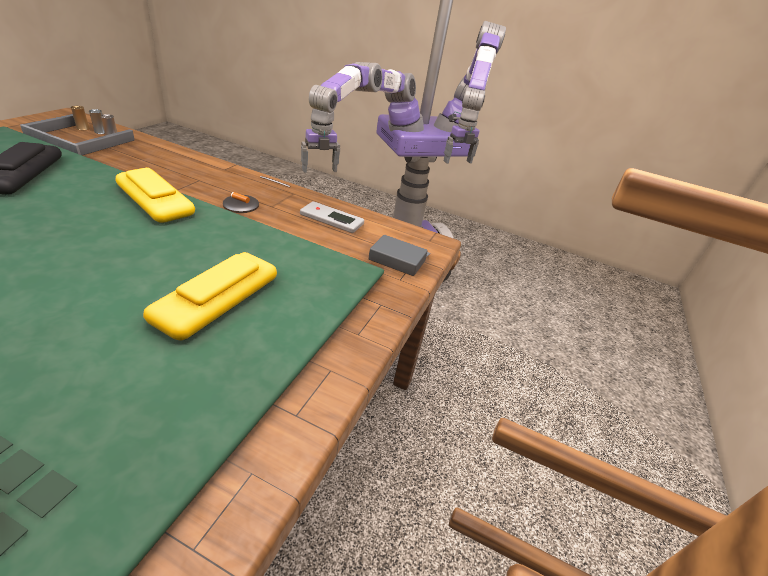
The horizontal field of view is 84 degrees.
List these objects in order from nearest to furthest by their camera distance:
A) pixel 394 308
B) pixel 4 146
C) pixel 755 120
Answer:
pixel 394 308 → pixel 4 146 → pixel 755 120

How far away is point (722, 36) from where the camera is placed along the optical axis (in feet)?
7.28

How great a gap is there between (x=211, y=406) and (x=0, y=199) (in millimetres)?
1071

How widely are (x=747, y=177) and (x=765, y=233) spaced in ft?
8.68

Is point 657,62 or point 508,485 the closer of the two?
point 508,485

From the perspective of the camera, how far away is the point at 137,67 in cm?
364.1

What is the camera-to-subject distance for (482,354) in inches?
84.70

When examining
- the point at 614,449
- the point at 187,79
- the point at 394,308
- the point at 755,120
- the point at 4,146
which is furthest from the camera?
the point at 187,79

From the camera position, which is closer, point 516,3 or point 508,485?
point 508,485

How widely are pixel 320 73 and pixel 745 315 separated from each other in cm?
307.6

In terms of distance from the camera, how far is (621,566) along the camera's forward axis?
1433mm

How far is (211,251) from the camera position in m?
1.23

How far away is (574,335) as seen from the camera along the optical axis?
2.38 meters

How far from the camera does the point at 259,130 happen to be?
3716 millimetres

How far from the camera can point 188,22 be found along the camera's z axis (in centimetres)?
345.9

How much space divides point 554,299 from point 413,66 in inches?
72.26

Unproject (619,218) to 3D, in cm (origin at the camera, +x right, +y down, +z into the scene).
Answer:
(159.9, -47.2, 287.8)

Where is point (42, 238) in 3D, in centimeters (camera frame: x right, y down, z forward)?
(-93.8, -13.6, 116.4)

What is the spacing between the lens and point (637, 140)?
260.7 cm

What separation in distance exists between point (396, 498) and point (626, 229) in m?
2.42

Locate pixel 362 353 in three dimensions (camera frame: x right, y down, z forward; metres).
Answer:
(-0.052, 0.159, 1.028)

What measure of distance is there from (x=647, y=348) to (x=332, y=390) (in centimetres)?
215.1
